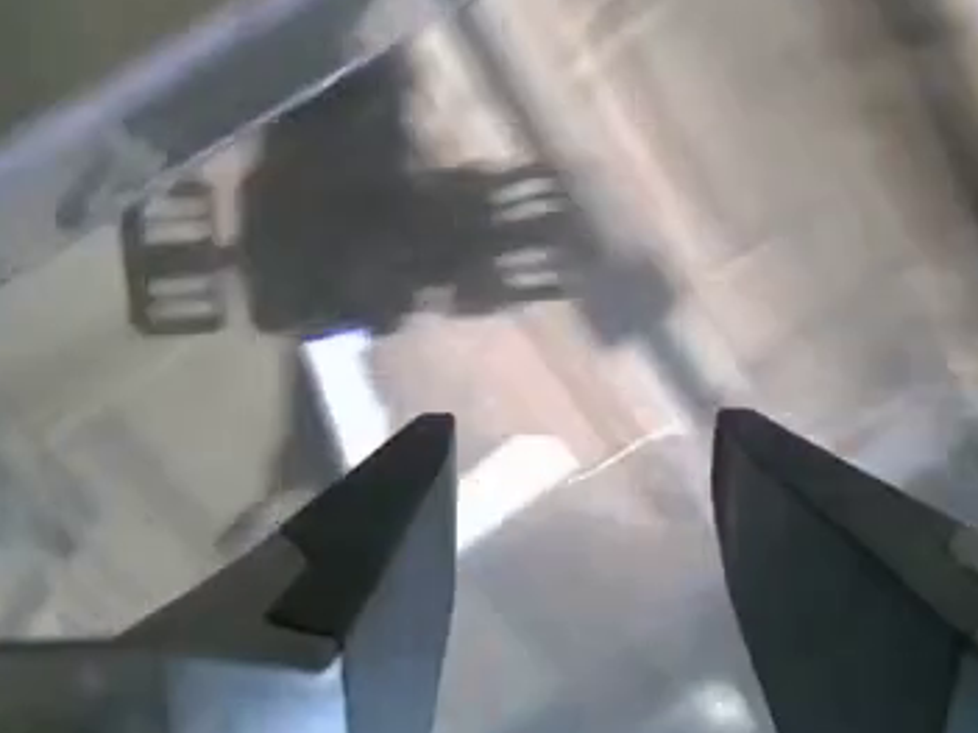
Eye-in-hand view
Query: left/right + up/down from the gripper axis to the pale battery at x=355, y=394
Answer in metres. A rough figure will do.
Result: 0.04 m to the left, 0.03 m down
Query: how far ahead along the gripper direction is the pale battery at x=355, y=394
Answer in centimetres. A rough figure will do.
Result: 9 cm
